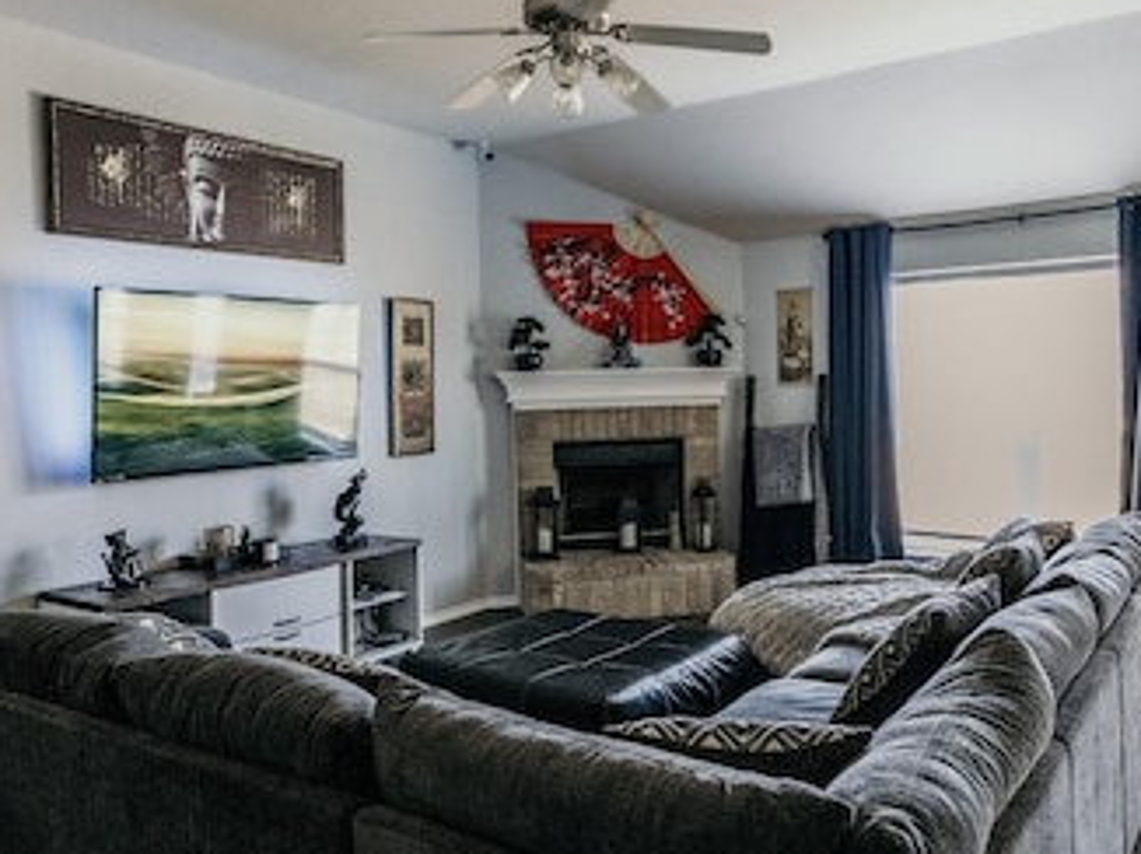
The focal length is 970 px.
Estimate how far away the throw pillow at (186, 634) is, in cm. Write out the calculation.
Opposite edges: (136, 623), (232, 647)
Physical size ≈ 27.7 cm
Size in pixels = sqrt((232 - 136)^2 + (647 - 623)^2) = 99 px
Distance = focal length * physical size / size in pixels = 970 * 27.7 / 99 = 271.4 cm
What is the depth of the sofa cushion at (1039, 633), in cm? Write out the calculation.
Opposite edges: (985, 624), (1069, 689)
Physical size ≈ 25.5 cm
Size in pixels = sqrt((1069 - 985)^2 + (689 - 624)^2) = 106 px
Distance = focal length * physical size / size in pixels = 970 * 25.5 / 106 = 233.3 cm
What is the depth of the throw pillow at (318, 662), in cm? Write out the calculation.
Opposite edges: (243, 648), (407, 682)
Physical size ≈ 39.6 cm
Size in pixels = sqrt((407 - 243)^2 + (682 - 648)^2) = 167 px
Distance = focal length * physical size / size in pixels = 970 * 39.6 / 167 = 230.0 cm
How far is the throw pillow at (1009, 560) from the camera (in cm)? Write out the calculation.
Opposite edges: (1002, 597), (1073, 526)
Physical size ≈ 33.4 cm
Size in pixels = sqrt((1073 - 1002)^2 + (597 - 526)^2) = 100 px
Distance = focal length * physical size / size in pixels = 970 * 33.4 / 100 = 324.0 cm
